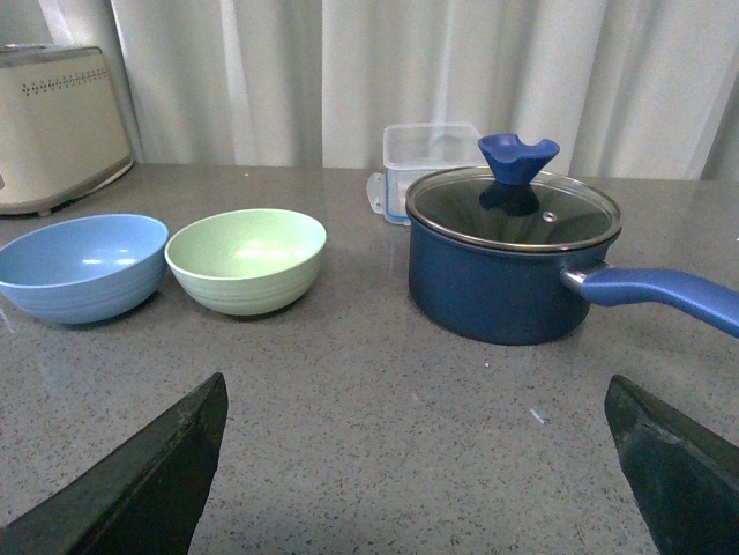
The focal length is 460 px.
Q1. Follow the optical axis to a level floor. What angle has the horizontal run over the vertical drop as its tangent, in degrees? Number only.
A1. 60

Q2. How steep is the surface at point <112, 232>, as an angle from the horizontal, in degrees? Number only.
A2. 65

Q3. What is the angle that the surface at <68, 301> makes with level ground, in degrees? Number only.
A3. 74

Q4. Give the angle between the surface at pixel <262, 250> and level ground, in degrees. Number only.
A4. 49

